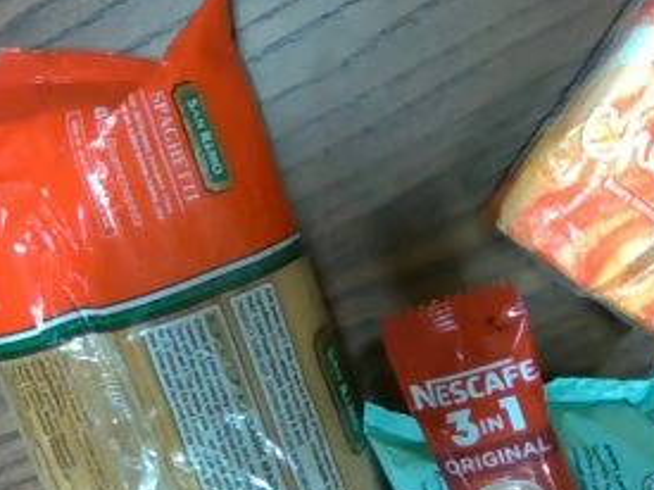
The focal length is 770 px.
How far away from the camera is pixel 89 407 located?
0.576 feet

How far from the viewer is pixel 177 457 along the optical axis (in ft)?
0.577

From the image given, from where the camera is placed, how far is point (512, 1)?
199 mm

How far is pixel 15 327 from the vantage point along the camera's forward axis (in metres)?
0.176

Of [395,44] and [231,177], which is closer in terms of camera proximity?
[231,177]

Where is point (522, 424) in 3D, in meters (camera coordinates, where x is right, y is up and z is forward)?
(0.044, -0.041, 0.173)

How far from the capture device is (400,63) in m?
0.201

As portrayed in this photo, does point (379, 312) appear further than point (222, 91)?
Yes

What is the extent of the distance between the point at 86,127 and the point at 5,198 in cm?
2.4

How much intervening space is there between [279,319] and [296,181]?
0.042 meters

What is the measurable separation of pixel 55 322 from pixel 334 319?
0.073 metres

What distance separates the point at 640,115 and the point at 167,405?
126 mm

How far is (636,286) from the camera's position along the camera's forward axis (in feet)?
0.597

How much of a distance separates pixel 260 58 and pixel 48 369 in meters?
0.093

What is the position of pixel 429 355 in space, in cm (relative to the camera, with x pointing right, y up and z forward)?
(2.4, -2.6, 17.8)

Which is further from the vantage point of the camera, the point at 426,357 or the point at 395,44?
the point at 395,44

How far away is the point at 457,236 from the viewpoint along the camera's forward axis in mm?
207

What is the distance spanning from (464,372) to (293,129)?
77 mm

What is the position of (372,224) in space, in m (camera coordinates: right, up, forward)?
(0.012, 0.005, 0.206)

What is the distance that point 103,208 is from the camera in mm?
167

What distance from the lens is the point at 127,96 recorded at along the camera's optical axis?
0.544ft
